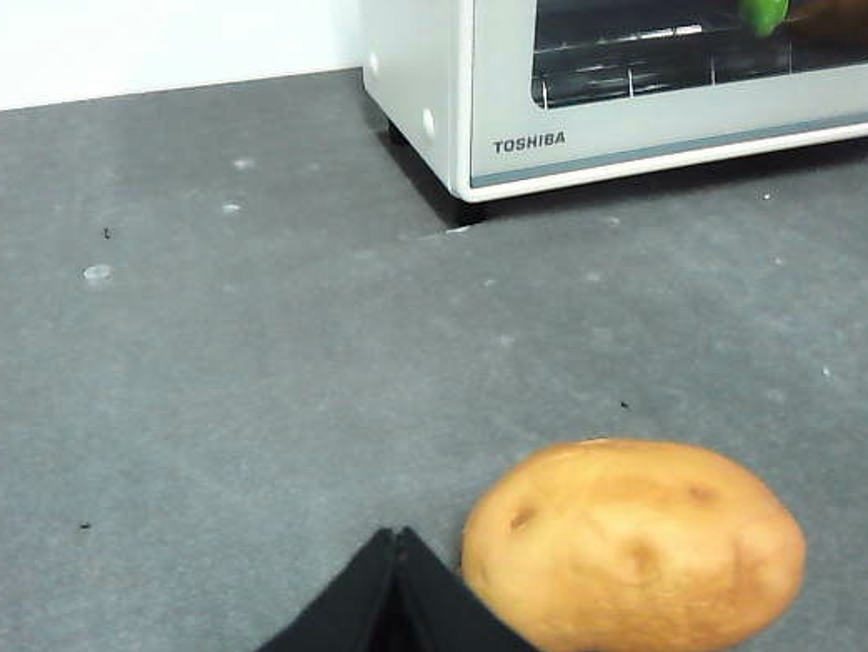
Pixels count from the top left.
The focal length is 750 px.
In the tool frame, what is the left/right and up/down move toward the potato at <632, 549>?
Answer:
6.1 cm to the right / 3.5 cm down.
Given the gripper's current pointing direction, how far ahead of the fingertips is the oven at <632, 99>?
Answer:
About 33.2 cm.
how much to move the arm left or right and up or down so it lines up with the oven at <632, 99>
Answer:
12.6 cm to the right / 8.0 cm up.
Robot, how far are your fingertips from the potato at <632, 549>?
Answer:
About 9.8 cm.
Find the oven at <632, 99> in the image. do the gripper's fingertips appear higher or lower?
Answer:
Lower.
